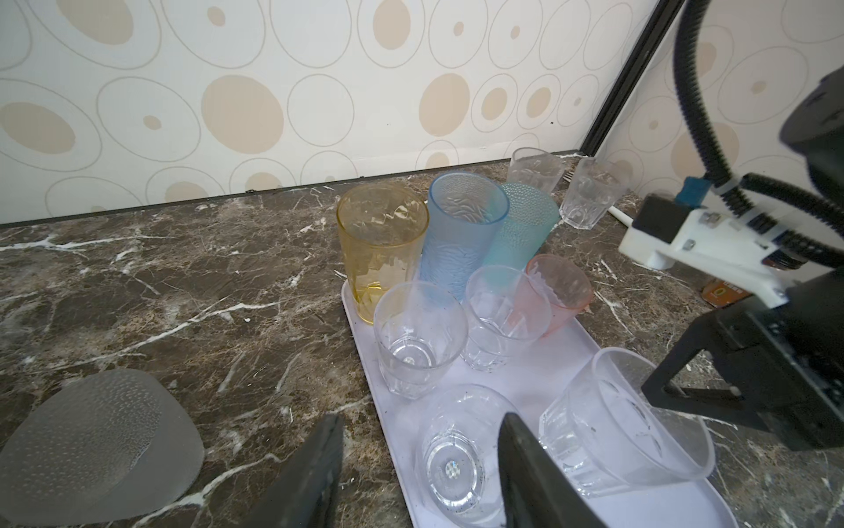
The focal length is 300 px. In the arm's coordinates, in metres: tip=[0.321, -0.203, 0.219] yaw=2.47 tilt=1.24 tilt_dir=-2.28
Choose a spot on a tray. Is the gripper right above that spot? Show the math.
Tray: at (687, 504)
Where the gripper would land: (383, 518)
Gap right in the image ≈ 0.281 m
Gap up in the image ≈ 0.010 m
Image right, in the arm's axes = (cos(yaw), sin(yaw)) = (cos(2.47), sin(2.47)) = (-0.783, 0.622)
Image up, in the arm's axes = (-sin(yaw), cos(yaw)) = (-0.622, -0.783)
Move = gap right × image right + gap up × image up = 0.281 × (-0.783, 0.622) + 0.010 × (-0.622, -0.783) = (-0.226, 0.167) m
New position = tip + move = (0.321, -0.203) + (-0.226, 0.167) = (0.095, -0.036) m
Distance to move = √((-0.226)² + 0.167²) = 0.281 m
Lined up (within 0.02 m)? 0.281 ≥ 0.02, so no
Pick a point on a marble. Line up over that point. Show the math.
Marble: at (194, 292)
Where the gripper would land: (383, 518)
Gap right in the image ≈ -0.240 m
Gap up in the image ≈ 0.195 m
Image right, in the arm's axes = (cos(yaw), sin(yaw)) = (cos(2.47), sin(2.47)) = (-0.783, 0.622)
Image up, in the arm's axes = (-sin(yaw), cos(yaw)) = (-0.622, -0.783)
Move = gap right × image right + gap up × image up = -0.240 × (-0.783, 0.622) + 0.195 × (-0.622, -0.783) = (0.067, -0.302) m
New position = tip + move = (0.321, -0.203) + (0.067, -0.302) = (0.388, -0.505) m
Distance to move = √(0.067² + (-0.302)²) = 0.309 m
Lined up before the move (within 0.02 m)? 0.309 ≥ 0.02, so no
